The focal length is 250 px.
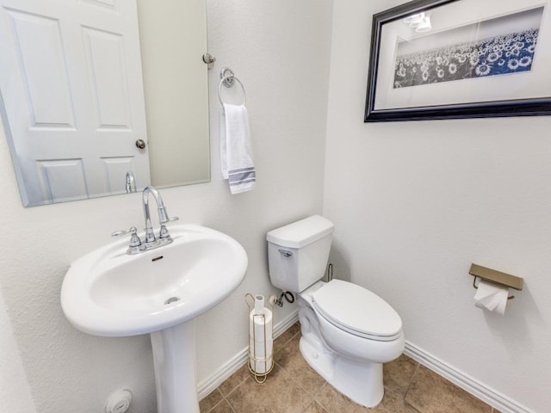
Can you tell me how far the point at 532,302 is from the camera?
104 cm

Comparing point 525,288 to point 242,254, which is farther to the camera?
point 525,288

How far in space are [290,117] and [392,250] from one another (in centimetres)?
95

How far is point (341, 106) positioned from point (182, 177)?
1.06 m

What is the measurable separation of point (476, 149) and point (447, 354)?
1.05 m

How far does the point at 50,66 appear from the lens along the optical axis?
675mm

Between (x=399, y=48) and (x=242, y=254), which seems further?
(x=399, y=48)

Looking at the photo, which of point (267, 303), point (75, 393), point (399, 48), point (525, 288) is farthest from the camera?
point (267, 303)

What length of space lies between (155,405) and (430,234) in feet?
4.90

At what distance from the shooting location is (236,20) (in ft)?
3.40

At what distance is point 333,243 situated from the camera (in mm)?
1735

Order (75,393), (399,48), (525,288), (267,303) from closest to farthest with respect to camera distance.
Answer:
(75,393) < (525,288) < (399,48) < (267,303)

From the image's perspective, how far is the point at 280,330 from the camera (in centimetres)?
162

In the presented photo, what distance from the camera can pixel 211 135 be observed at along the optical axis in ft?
3.43

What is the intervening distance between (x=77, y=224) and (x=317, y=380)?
1.32 metres

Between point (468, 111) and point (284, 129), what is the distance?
2.71 ft

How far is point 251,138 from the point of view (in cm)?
120

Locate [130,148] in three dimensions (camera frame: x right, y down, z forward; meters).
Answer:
(-0.50, -0.20, 0.86)

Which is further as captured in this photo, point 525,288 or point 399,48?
point 399,48

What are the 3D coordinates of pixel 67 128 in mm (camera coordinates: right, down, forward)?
(-596, -223, 720)

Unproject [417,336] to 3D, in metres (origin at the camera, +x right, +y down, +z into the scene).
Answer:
(0.80, 0.74, 1.42)

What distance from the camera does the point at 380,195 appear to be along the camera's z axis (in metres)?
1.45

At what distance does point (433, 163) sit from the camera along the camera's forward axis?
1.23m
